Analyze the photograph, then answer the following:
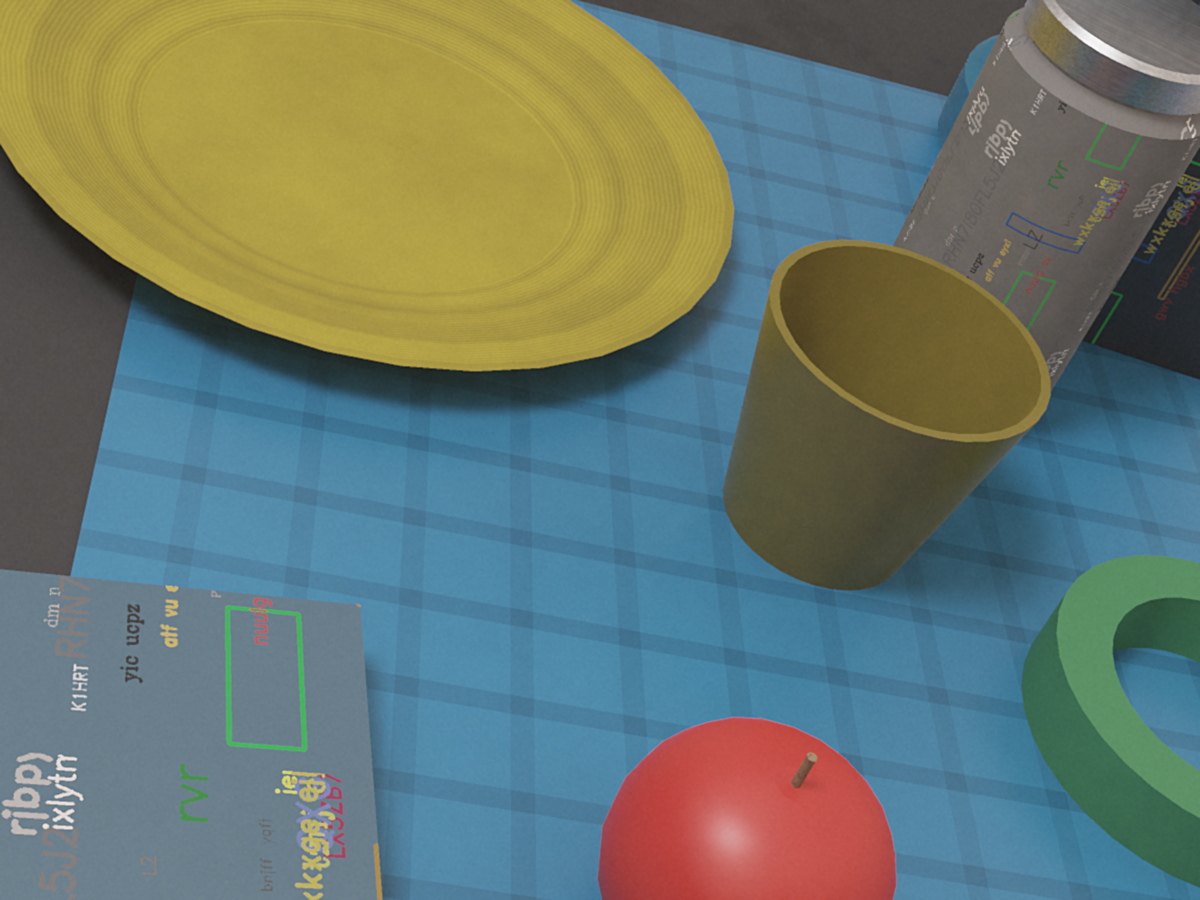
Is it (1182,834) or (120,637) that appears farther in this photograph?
(1182,834)

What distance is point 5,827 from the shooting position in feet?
1.421

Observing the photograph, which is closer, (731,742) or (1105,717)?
(731,742)

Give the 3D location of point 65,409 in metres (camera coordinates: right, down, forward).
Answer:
(-0.151, -0.011, 0.564)

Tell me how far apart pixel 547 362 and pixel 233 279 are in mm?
98

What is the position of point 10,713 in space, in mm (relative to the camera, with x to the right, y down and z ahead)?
(-134, 60, 455)

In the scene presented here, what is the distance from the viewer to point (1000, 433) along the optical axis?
55.8 centimetres

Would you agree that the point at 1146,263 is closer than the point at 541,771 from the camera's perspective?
No

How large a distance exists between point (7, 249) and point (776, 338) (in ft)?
0.771

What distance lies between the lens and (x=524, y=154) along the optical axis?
2.360ft

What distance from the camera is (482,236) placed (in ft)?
2.216

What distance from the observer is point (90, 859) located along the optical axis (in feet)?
1.423

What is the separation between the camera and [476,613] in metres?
0.554

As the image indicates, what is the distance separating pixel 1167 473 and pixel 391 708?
32.0 cm

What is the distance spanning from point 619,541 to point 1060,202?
17.2 centimetres

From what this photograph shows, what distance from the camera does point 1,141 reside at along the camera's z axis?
1.996 ft

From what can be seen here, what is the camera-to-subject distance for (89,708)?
46.2 centimetres
